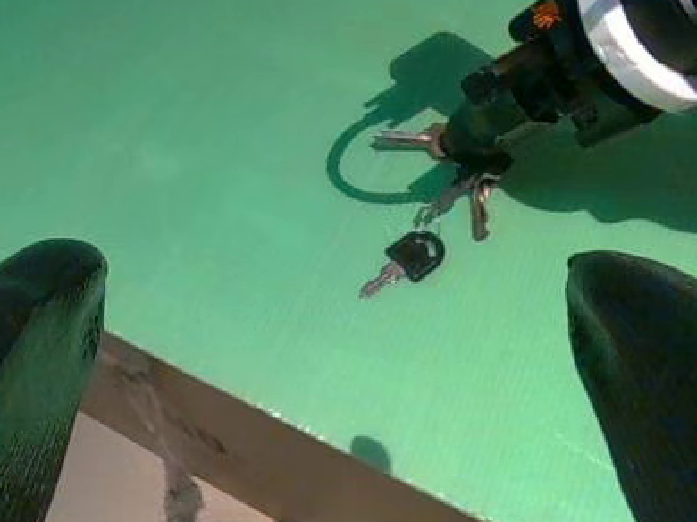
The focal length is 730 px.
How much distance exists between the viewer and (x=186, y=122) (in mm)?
358

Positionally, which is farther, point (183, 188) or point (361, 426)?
point (183, 188)

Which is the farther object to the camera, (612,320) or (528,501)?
(528,501)

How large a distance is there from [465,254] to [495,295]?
2.3 centimetres

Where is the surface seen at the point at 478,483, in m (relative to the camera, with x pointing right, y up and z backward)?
(0.046, -0.080, -0.268)

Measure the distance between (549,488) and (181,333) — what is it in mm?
151

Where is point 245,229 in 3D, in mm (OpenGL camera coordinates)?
(-46, 13, -324)

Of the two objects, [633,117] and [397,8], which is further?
[397,8]

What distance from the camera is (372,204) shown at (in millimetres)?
332

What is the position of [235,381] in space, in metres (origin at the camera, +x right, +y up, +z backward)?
(-0.045, -0.048, -0.286)

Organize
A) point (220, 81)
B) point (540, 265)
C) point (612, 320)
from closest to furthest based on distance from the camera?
point (612, 320), point (540, 265), point (220, 81)

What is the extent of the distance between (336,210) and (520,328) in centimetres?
9.4

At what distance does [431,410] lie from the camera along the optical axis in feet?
0.926

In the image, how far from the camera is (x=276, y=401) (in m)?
0.282

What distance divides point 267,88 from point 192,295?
125mm

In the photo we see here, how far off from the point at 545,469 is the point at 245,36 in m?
0.264

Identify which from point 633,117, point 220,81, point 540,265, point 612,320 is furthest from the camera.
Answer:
point 220,81

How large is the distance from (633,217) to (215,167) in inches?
7.49

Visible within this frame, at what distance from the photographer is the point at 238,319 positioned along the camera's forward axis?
300mm

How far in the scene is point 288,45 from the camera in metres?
0.387

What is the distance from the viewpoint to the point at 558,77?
10.22 inches

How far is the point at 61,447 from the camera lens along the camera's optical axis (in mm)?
89

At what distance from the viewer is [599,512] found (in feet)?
0.866
